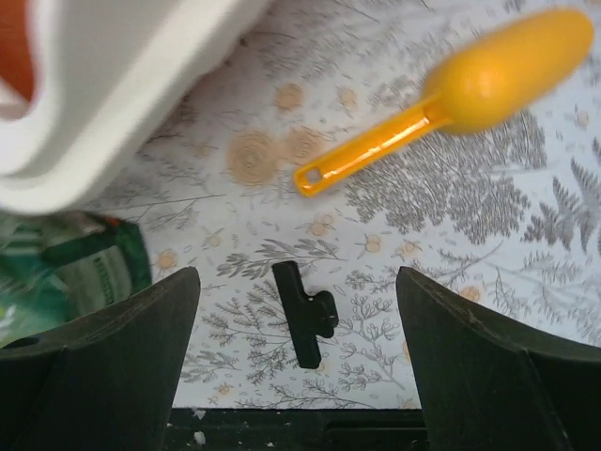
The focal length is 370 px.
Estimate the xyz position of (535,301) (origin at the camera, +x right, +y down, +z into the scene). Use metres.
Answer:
(0.197, 0.060, 0.307)

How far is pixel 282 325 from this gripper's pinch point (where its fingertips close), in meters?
0.194

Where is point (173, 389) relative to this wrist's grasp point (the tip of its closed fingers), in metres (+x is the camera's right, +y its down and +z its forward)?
(-0.041, 0.034, -0.027)

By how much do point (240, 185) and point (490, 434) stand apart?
256 millimetres

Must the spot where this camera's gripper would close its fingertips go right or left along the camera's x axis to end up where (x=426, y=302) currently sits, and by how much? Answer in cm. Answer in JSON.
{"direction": "right", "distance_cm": 4.1}

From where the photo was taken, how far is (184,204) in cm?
31.1

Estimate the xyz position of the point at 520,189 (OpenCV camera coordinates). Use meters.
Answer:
(0.172, -0.032, 0.287)

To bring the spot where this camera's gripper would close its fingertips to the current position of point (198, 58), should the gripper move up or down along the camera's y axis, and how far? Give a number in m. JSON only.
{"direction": "up", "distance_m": 0.104}

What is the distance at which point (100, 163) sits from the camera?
0.633 ft

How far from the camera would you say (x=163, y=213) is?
0.315m

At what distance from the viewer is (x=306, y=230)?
308 millimetres

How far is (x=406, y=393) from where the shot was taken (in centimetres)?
33.6

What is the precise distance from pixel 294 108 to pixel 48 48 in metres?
0.171

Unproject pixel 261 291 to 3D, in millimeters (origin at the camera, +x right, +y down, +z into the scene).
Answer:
(-35, 54, 324)

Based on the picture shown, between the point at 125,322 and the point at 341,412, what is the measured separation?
1.021 feet

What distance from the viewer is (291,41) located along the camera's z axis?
0.276m

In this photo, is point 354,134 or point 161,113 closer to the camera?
point 161,113

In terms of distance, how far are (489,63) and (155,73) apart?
0.202m

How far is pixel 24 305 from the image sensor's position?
8.19 inches

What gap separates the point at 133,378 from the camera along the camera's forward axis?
0.093 m

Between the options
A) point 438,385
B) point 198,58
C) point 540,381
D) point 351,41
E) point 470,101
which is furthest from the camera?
point 351,41

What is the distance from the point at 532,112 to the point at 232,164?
23.4cm

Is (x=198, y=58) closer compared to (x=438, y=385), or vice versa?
(x=438, y=385)

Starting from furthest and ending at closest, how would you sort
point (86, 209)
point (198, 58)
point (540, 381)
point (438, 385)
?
point (86, 209) > point (198, 58) > point (438, 385) > point (540, 381)

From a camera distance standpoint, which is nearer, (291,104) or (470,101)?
(470,101)

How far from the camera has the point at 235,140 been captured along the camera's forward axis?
29.6 centimetres
